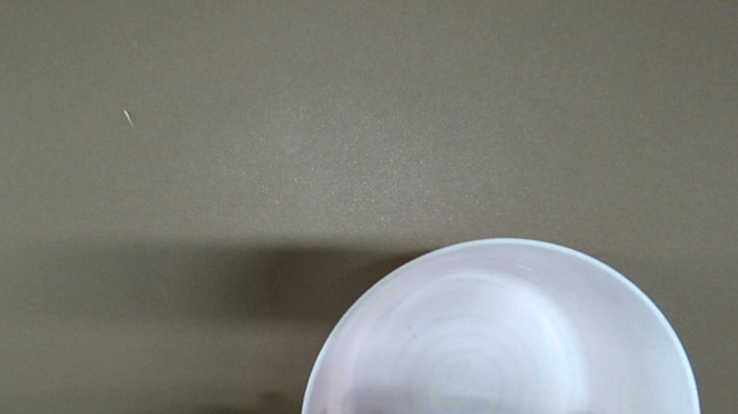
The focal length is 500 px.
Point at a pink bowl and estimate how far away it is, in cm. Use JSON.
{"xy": [521, 381], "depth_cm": 18.3}
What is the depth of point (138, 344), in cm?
18.3
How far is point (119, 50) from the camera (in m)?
0.173
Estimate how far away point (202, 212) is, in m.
0.179
